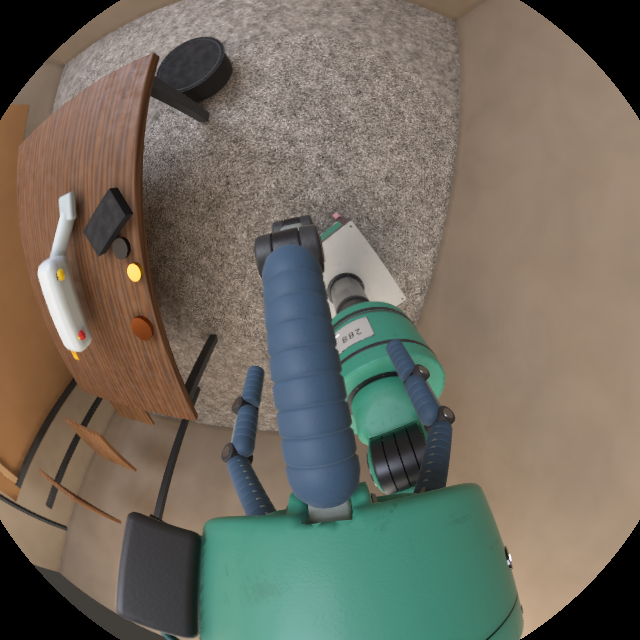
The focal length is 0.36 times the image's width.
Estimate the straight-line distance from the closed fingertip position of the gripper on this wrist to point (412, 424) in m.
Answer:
0.371

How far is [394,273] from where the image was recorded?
147.3 cm

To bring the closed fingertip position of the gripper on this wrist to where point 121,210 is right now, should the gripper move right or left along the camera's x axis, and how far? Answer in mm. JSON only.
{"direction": "left", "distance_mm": 624}

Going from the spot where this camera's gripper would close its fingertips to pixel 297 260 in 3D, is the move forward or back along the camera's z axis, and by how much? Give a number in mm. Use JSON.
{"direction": "back", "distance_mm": 124}

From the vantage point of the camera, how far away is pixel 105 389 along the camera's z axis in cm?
94.0

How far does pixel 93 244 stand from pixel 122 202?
207mm

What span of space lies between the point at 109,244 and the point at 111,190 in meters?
0.201

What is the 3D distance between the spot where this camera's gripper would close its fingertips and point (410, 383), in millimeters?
83

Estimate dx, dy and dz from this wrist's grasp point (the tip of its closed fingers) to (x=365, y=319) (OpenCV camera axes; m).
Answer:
(0.125, -0.006, 0.432)

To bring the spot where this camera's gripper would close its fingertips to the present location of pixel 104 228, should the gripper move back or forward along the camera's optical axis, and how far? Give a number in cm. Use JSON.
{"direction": "forward", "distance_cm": 30.0}

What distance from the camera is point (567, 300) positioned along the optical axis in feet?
1.558

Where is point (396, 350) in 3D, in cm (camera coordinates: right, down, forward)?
(6.2, 2.5, 17.8)

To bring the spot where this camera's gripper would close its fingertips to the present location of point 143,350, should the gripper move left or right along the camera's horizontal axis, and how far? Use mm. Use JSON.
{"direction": "left", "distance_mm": 788}

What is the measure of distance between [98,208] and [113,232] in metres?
0.119

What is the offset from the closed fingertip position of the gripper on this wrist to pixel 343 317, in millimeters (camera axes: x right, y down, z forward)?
(71, -12, 489)

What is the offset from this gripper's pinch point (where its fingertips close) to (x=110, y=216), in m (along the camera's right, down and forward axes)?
(-0.683, -0.343, 0.286)

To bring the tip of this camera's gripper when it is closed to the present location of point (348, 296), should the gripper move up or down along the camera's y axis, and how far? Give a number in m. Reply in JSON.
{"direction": "up", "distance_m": 0.102}

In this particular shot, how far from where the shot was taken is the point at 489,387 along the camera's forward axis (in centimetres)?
88.3

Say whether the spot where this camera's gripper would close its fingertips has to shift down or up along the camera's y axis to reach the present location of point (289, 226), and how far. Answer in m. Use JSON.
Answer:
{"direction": "up", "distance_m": 0.042}

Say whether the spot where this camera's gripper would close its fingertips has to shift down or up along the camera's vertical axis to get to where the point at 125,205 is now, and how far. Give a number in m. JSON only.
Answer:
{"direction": "up", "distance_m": 0.376}
